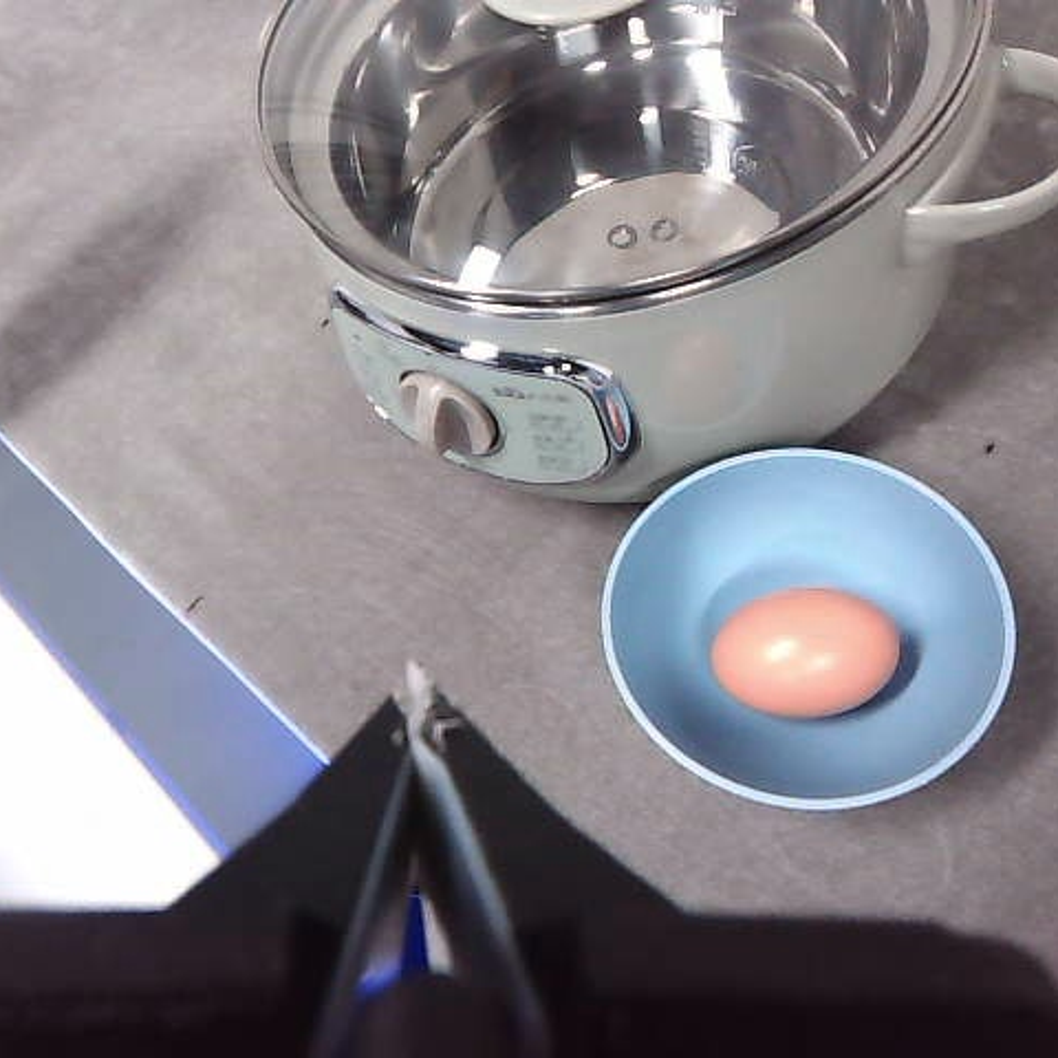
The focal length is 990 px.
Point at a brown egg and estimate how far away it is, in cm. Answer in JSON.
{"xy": [803, 649], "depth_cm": 32.5}
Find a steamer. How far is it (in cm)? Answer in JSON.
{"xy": [754, 331], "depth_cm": 30.2}
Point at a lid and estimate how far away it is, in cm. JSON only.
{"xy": [622, 133], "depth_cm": 44.0}
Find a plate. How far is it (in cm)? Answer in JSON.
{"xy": [810, 503], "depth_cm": 35.1}
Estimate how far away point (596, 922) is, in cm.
5.8
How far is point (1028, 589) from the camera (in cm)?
35.3
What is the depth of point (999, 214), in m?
0.285
